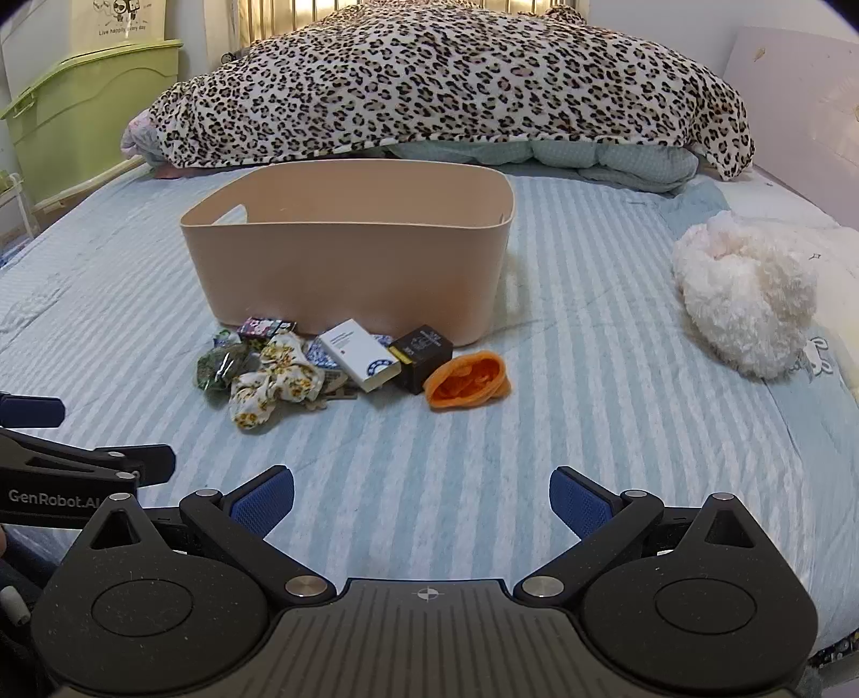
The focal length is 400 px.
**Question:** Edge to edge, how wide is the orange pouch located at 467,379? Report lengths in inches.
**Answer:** Maybe 1.5 inches.

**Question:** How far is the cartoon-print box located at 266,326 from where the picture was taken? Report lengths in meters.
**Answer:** It's 0.326 meters away.

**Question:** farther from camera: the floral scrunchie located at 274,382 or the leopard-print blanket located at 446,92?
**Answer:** It would be the leopard-print blanket.

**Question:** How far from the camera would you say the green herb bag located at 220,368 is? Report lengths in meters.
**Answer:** That's 0.284 meters.

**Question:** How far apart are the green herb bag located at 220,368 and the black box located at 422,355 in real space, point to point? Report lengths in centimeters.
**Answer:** Approximately 15.8 centimeters.

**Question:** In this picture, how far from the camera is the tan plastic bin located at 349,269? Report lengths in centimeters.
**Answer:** It's about 28.8 centimeters away.

